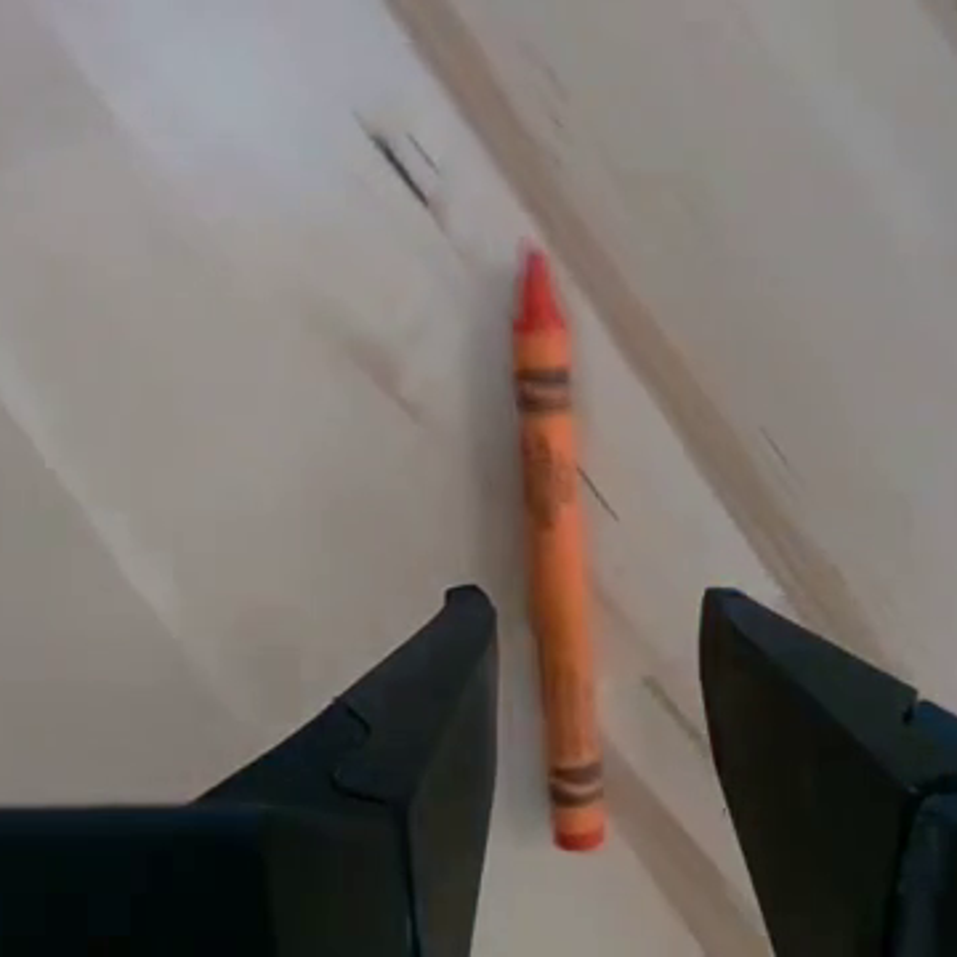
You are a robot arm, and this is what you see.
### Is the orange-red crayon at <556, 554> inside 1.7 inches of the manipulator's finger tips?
Yes

